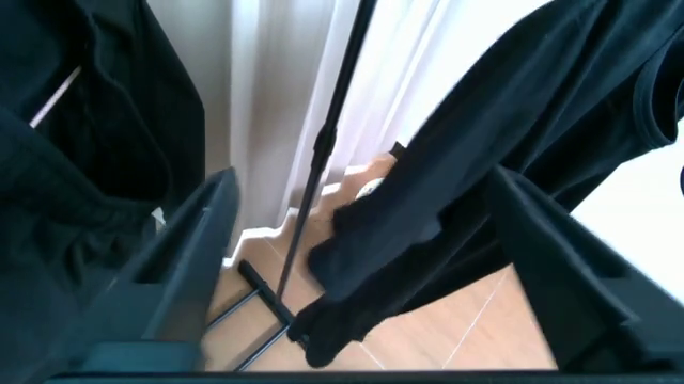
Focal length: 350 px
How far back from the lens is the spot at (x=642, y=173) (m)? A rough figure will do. Estimated at 1.12 metres.
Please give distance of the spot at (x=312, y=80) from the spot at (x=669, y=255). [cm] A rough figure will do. My estimate is 135 centimetres.
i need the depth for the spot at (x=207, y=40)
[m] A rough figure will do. 0.56 metres from the camera.
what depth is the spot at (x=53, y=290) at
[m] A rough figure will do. It's roughly 0.24 metres from the lens.
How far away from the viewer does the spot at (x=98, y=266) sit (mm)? The spot at (x=98, y=266) sits about 287 millimetres away.
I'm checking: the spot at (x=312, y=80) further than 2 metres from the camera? no
